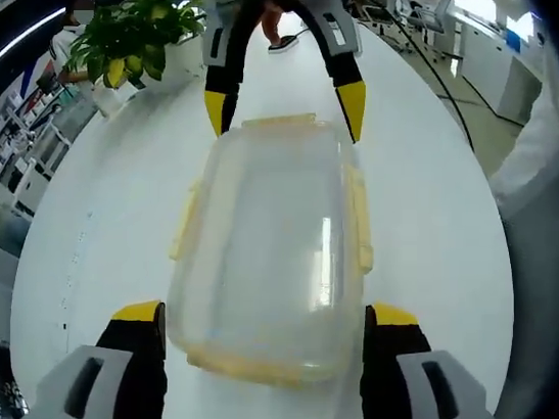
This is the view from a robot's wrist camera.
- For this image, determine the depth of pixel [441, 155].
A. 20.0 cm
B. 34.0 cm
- A. 20.0 cm
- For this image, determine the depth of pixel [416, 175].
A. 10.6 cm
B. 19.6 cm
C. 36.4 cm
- B. 19.6 cm
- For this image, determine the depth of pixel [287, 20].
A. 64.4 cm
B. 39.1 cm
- A. 64.4 cm
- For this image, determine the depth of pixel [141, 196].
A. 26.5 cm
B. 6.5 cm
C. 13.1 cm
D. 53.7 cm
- A. 26.5 cm
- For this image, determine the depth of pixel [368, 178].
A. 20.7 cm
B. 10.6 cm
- A. 20.7 cm
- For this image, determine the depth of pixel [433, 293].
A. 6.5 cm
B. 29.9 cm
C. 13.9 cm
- C. 13.9 cm
